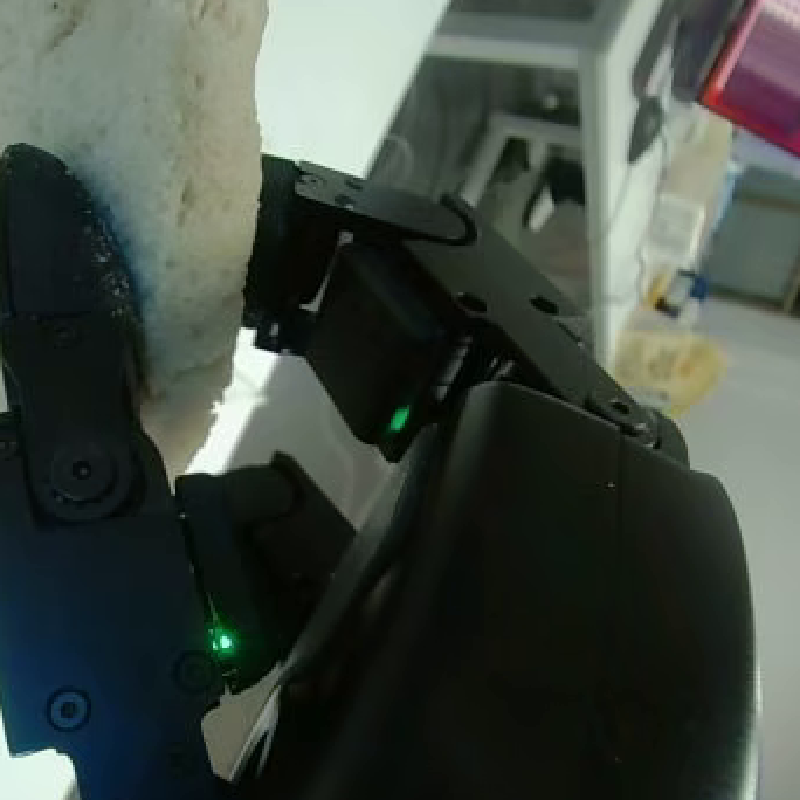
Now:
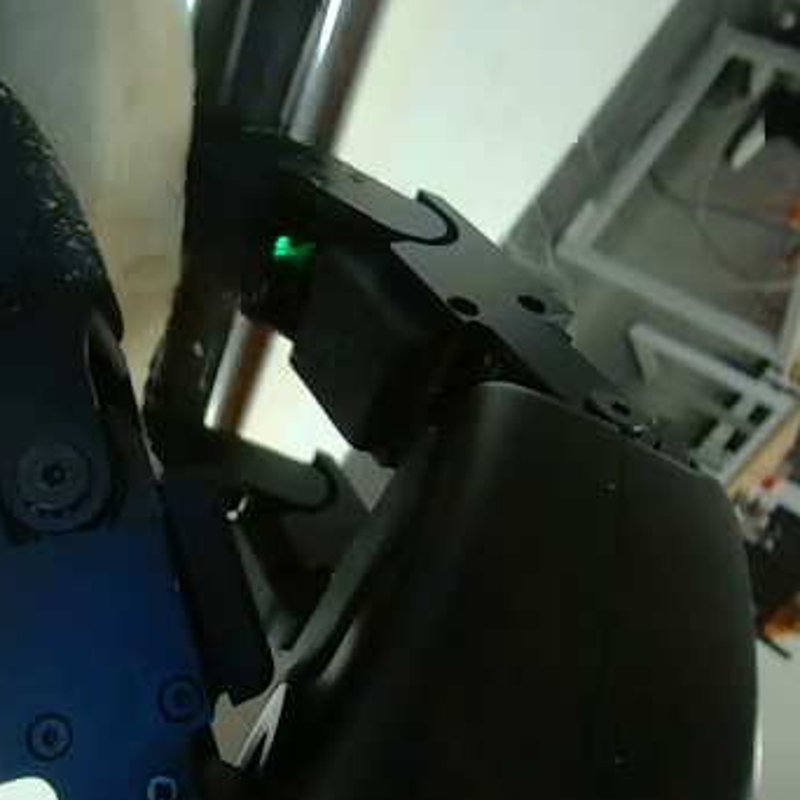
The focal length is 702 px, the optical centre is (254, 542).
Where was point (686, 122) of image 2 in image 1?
[483, 197]
